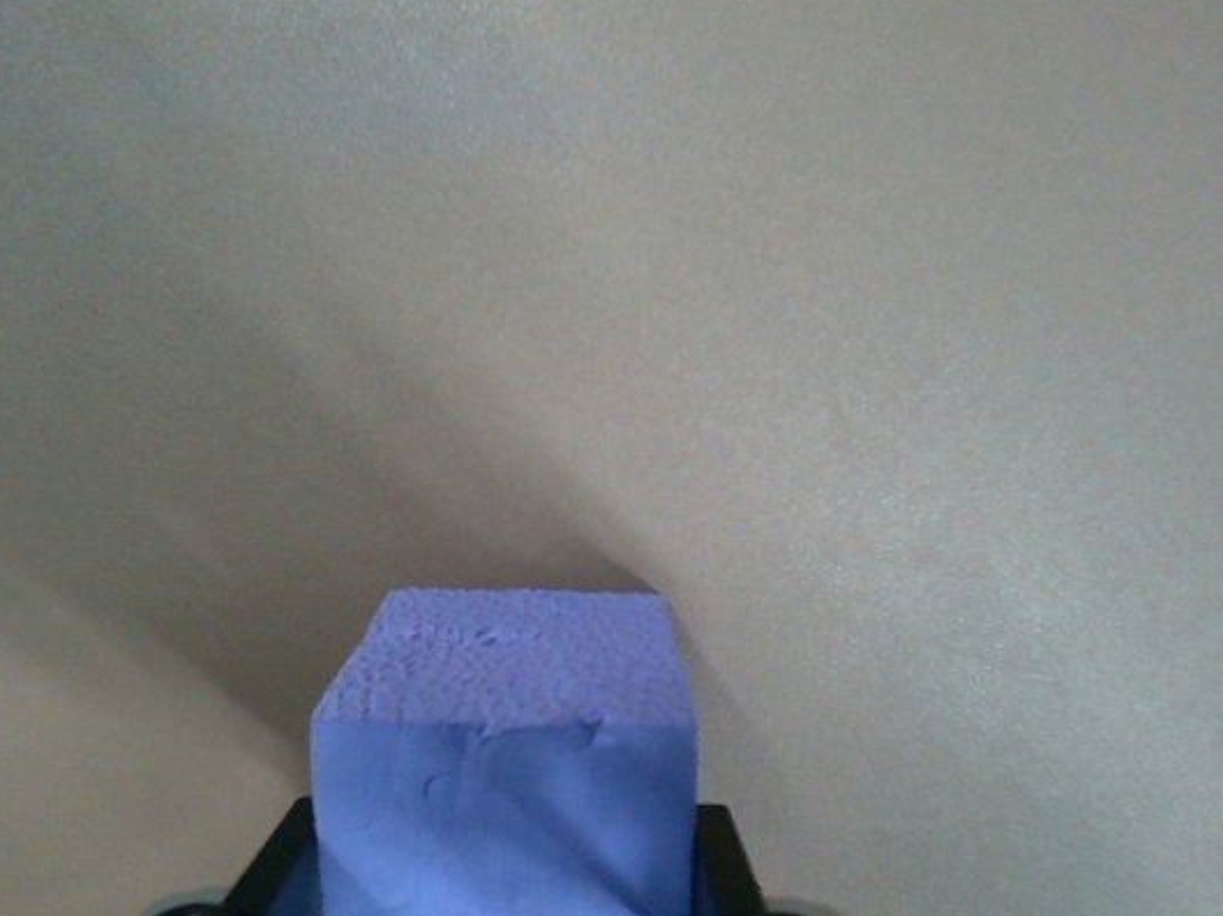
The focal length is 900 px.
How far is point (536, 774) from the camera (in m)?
0.13
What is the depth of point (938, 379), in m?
0.17
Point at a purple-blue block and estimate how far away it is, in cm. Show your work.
Position in the image: (506, 737)
Edges: (317, 821), (693, 821)
Size in pixels = 693 - 317 = 376 px
Real size ≈ 5.6 cm
Distance from the camera = focal length · real size / size in pixels = 900 · 5.6 / 376 = 13.4 cm
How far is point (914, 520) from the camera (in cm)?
18.1
